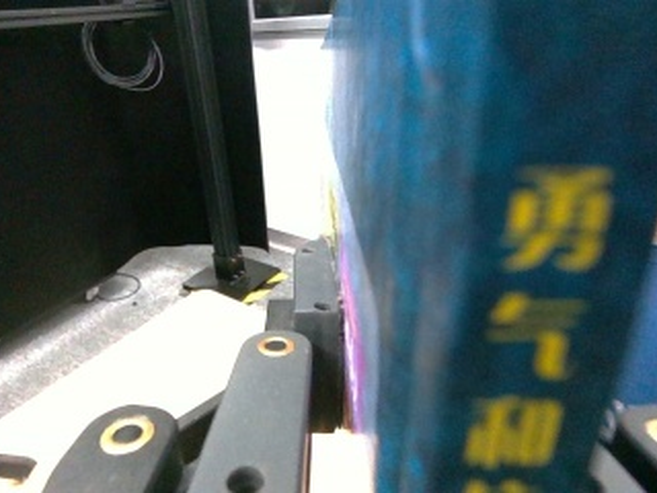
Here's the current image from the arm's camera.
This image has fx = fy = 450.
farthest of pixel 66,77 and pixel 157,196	Pixel 157,196
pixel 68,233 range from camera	1.51 metres
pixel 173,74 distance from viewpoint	1.49 metres
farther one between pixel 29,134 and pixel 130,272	Pixel 130,272
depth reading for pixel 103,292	1.85 metres
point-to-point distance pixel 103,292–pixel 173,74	0.96 metres
